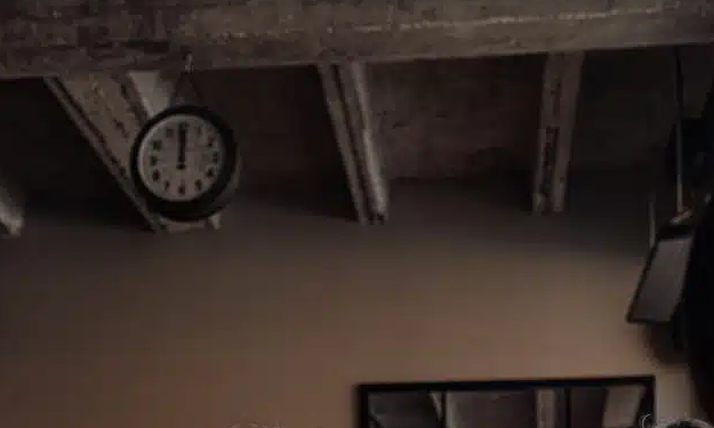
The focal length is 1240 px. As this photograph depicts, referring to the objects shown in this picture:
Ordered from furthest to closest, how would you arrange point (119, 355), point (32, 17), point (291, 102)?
point (119, 355) → point (291, 102) → point (32, 17)

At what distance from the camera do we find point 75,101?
3648 mm

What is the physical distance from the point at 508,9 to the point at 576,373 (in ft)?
7.15

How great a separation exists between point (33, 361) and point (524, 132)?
211 cm

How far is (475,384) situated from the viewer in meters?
4.64

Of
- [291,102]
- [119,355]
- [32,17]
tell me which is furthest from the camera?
[119,355]

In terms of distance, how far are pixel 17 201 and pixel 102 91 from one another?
1400 millimetres

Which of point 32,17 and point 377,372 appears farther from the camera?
point 377,372

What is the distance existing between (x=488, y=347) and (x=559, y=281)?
0.37 meters

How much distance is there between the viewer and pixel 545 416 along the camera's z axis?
180 inches

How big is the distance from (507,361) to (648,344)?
520 mm

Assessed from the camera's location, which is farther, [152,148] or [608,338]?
[608,338]

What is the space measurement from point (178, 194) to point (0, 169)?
1.69 metres

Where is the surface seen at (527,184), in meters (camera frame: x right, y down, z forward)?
(0.65, -0.11, 4.74)

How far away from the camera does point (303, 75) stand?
3.88 metres

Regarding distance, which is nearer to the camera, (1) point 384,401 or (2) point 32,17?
(2) point 32,17

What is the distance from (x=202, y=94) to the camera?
401cm

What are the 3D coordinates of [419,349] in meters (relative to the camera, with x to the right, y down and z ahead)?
(0.24, 0.52, 4.71)

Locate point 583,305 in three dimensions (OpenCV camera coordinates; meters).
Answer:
(0.85, 0.34, 4.65)

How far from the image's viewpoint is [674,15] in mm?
2754

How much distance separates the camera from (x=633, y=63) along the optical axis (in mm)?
3825

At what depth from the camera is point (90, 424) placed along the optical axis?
4777mm

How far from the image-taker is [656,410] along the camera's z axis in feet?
14.9
